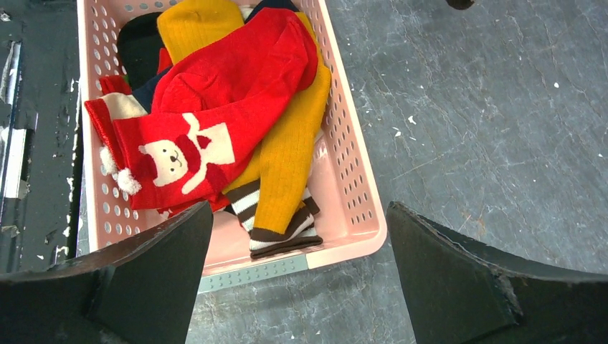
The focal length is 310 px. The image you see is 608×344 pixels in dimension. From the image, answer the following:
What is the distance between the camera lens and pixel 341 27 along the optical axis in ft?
1.24

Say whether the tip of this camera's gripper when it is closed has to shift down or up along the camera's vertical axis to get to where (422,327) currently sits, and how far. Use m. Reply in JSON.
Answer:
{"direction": "down", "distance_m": 0.037}

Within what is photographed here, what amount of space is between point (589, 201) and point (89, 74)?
518 mm

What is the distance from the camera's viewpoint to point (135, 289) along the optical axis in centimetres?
8.2

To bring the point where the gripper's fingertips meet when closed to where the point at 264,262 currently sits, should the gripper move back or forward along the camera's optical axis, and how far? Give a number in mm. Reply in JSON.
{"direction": "forward", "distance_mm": 77}

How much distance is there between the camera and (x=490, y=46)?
0.39m

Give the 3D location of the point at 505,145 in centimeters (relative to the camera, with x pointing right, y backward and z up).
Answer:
(23.6, -35.8, 3.3)

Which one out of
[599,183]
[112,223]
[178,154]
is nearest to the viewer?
[112,223]

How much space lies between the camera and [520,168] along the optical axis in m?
0.35

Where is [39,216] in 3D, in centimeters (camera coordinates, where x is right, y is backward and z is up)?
(-24.8, -29.0, -4.1)

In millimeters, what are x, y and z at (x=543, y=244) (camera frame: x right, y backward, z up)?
(261, -332, -77)

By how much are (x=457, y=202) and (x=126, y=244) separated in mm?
327

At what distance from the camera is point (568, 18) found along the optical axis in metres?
0.42

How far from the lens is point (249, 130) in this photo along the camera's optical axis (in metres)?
0.26

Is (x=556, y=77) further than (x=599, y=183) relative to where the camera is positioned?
Yes

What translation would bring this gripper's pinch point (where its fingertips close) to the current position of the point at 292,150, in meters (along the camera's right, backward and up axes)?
(-0.007, -0.124, 0.037)

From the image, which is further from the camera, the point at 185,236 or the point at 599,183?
the point at 599,183

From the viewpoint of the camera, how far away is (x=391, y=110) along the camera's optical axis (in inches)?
13.97

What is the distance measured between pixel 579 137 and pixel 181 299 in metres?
0.47

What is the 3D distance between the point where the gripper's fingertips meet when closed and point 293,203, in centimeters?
12.0

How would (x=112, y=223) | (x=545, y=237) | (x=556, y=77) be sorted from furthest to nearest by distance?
1. (x=556, y=77)
2. (x=545, y=237)
3. (x=112, y=223)

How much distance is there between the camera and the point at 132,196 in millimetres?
244

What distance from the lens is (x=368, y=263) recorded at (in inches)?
12.15

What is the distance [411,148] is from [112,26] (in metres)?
0.33

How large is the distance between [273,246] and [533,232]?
0.28m

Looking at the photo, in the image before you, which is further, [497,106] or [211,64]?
[497,106]

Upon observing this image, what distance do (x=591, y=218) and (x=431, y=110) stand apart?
0.21 m
